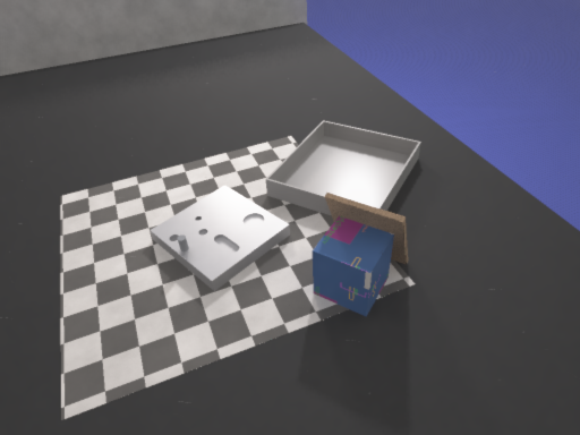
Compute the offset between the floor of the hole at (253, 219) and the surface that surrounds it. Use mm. 4mm
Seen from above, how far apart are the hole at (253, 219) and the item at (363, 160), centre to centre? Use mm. 191mm
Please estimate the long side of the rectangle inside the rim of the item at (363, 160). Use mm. 198mm
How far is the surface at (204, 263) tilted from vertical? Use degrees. 90 deg
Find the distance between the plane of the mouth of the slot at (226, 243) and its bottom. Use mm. 6mm
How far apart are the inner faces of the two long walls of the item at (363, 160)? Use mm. 178mm
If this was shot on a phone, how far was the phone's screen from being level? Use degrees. 49 deg
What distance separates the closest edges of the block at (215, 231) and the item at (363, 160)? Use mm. 42mm
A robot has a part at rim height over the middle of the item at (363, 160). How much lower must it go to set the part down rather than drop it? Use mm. 30mm
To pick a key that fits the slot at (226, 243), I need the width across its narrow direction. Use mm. 17mm
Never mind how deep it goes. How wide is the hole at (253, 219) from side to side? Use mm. 31mm
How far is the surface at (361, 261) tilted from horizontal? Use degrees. 0 deg
